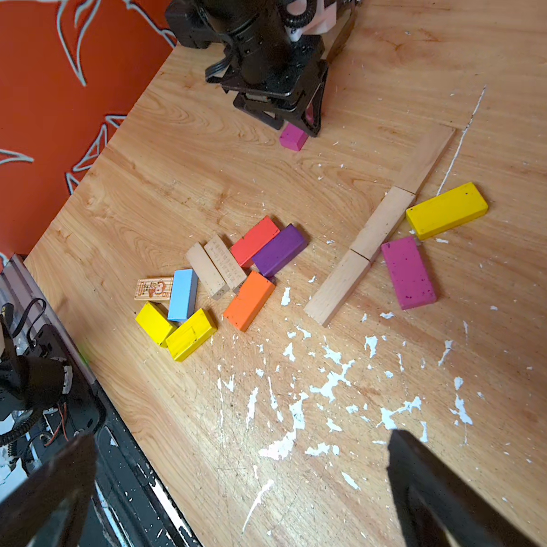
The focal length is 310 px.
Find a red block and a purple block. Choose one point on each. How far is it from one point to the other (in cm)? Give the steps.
Red block: at (263, 233), depth: about 36.9 cm
Purple block: at (415, 293), depth: about 28.1 cm
Offset across the image: about 14.4 cm
Depth offset = 36.9 - 28.1 = 8.8 cm
Total distance = sqrt(offset across the image^2 + depth offset^2) = sqrt(14.4^2 + 8.8^2) = 16.9 cm
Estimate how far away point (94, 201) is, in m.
0.560
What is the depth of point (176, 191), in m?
0.477
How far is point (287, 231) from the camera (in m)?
0.357
